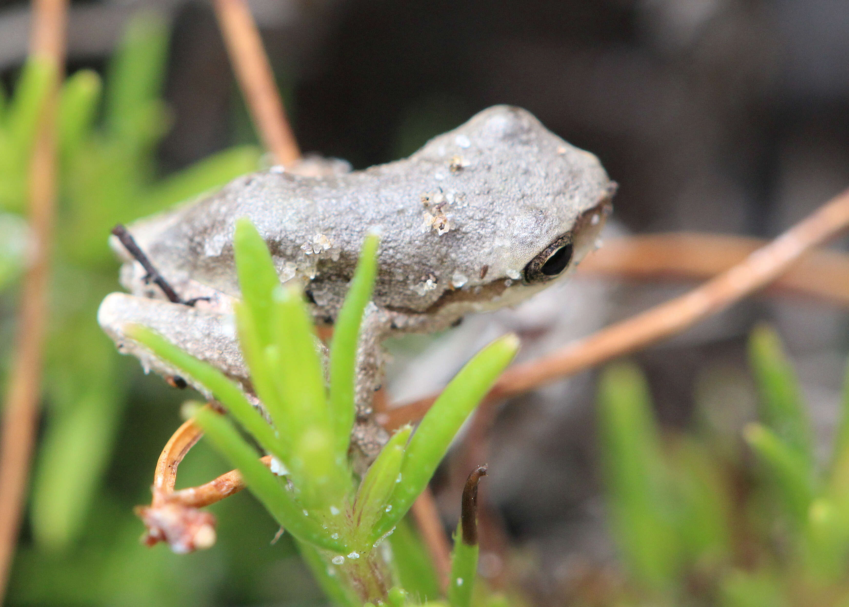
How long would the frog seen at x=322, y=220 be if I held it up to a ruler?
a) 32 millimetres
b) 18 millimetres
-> b)
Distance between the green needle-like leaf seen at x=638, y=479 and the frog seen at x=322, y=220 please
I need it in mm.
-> 18 millimetres.
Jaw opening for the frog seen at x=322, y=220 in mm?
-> 9 millimetres.
